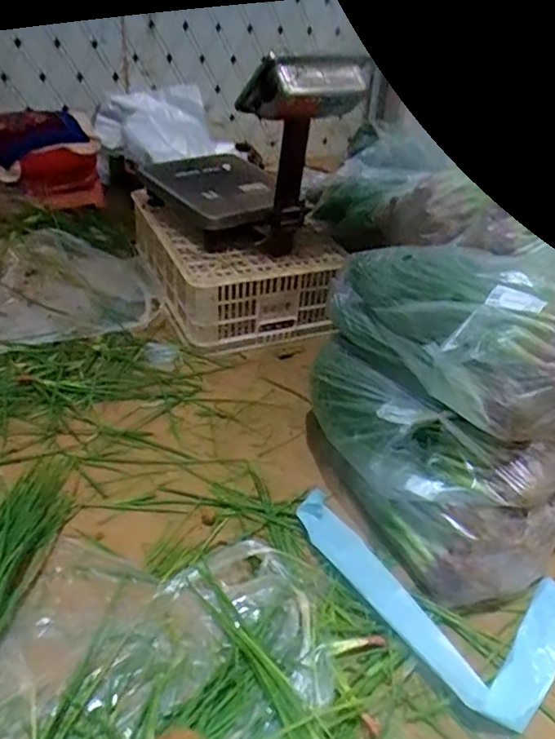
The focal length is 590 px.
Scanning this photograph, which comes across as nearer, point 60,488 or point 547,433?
point 547,433

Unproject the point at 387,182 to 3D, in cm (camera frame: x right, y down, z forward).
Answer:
(24.8, -42.3, 133.1)

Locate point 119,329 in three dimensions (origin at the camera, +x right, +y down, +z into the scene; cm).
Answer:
(-35.8, -9.1, 133.4)

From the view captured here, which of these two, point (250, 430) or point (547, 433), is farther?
point (250, 430)

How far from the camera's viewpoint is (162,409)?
3.669 ft

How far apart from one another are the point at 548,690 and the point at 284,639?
32.7 centimetres

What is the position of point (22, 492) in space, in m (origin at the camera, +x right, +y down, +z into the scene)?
(-0.400, 0.193, 0.923)

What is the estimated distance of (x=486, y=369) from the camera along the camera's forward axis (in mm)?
731

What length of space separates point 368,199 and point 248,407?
1.857 feet

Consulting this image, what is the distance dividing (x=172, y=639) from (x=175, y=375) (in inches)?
22.86

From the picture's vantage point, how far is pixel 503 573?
818 millimetres

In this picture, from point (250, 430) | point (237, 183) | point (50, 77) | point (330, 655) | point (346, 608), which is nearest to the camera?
point (330, 655)

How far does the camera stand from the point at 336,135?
2.225 m

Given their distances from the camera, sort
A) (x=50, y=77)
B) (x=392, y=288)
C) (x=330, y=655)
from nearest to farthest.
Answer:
(x=330, y=655)
(x=392, y=288)
(x=50, y=77)

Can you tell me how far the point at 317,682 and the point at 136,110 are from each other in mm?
1713

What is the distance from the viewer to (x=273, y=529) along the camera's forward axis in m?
0.912

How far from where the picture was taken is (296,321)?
4.341ft

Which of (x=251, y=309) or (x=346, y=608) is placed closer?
(x=346, y=608)

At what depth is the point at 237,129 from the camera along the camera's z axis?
2048 mm

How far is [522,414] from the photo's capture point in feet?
2.372

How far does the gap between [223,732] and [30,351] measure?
0.836m

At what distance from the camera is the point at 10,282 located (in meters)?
1.363

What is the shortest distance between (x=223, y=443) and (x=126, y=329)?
1.376 ft
